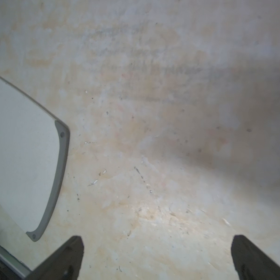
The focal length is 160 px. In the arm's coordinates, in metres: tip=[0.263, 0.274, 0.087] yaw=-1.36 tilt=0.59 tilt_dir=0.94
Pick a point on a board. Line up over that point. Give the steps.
Board: pixel (8, 145)
Spot straight below the gripper: (186, 195)
Gap right in the image ≈ -0.321 m
Gap up in the image ≈ 0.039 m
Image right, in the arm's axes = (cos(yaw), sin(yaw)) = (cos(-1.36), sin(-1.36)) = (0.209, -0.978)
Image up, in the arm's axes = (-sin(yaw), cos(yaw)) = (0.978, 0.209)
Move = gap right × image right + gap up × image up = -0.321 × (0.209, -0.978) + 0.039 × (0.978, 0.209) = (-0.029, 0.322) m
New position = tip + move = (0.263, 0.274) + (-0.029, 0.322) = (0.234, 0.596) m
Length of the move = √((-0.029)² + 0.322²) = 0.323 m
Lined up before moving (within 0.02 m)? 0.323 ≥ 0.02, so no
